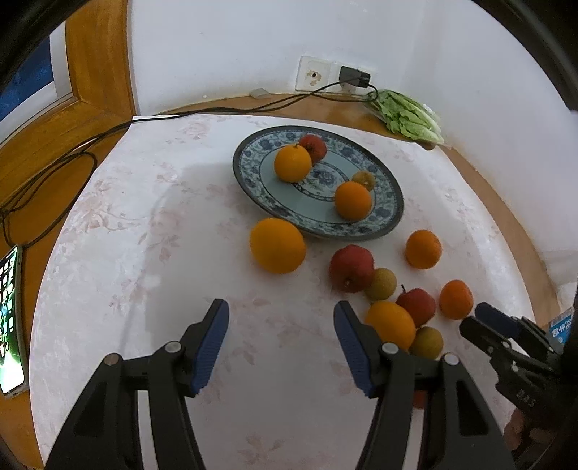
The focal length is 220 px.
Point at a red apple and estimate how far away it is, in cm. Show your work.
Location: (352, 270)
Opposite edges: (347, 291), (356, 245)
Size in pixels = √((356 - 347)² + (291 - 245)²) = 47 px
Real size ≈ 3.1 cm
Depth = focal length × real size / size in pixels = 220 × 3.1 / 47 = 14.5 cm
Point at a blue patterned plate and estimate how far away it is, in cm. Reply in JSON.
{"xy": [303, 203], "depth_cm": 18.9}
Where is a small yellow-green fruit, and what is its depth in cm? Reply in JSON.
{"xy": [428, 343], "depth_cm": 11.6}
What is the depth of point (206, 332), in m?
0.085
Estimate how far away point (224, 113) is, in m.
0.296
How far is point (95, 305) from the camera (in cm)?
11.2
